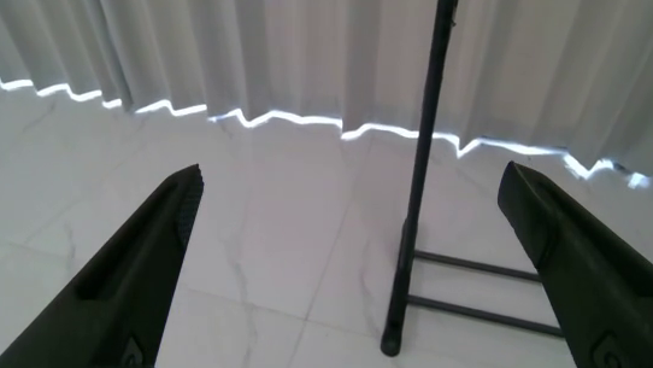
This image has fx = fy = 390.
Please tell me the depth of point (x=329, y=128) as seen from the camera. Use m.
1.50 metres
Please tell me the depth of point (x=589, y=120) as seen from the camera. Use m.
1.27 metres
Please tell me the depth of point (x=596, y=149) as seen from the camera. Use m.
1.27 metres
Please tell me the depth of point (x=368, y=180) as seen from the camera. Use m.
1.27 metres
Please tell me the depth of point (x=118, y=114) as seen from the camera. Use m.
1.58 metres
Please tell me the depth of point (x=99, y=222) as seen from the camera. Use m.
1.11 metres
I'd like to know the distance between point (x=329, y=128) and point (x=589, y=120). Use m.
0.86 metres
